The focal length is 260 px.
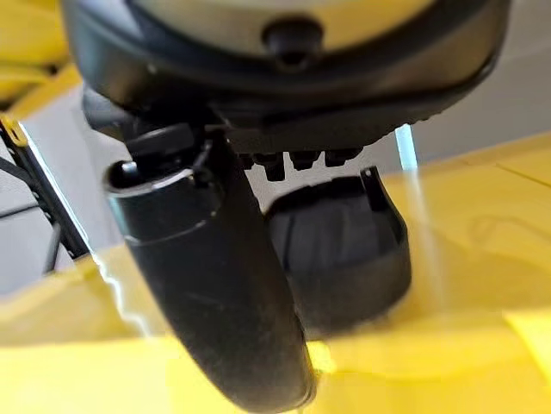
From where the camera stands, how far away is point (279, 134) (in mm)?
62

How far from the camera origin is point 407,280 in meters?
0.110

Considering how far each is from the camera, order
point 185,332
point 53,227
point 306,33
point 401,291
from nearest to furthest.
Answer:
point 306,33
point 185,332
point 401,291
point 53,227

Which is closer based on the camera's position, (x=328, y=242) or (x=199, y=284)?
(x=199, y=284)

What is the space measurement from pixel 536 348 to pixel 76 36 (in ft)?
0.626

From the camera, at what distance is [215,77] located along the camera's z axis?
4.5cm

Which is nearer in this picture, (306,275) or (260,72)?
(260,72)

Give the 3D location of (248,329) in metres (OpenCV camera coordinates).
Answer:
(-0.007, 0.030, 0.068)

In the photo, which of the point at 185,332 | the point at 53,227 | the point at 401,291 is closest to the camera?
the point at 185,332

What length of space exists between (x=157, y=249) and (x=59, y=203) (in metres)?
0.841

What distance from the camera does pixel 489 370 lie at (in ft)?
0.373

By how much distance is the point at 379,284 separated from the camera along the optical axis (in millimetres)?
97

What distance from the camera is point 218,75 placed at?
4.5cm

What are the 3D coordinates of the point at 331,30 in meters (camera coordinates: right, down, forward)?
(0.009, -0.030, 0.042)

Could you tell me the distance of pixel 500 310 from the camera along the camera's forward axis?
0.136 meters

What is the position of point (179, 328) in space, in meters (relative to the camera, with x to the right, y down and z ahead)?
(-0.024, 0.028, 0.064)

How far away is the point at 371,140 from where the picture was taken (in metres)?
0.070

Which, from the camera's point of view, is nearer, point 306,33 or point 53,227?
point 306,33

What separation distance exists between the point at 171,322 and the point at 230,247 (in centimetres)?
2.5

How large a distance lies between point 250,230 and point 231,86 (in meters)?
0.031

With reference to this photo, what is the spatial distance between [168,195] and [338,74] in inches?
1.51

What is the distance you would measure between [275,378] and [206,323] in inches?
1.42

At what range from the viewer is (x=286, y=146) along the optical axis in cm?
7.0
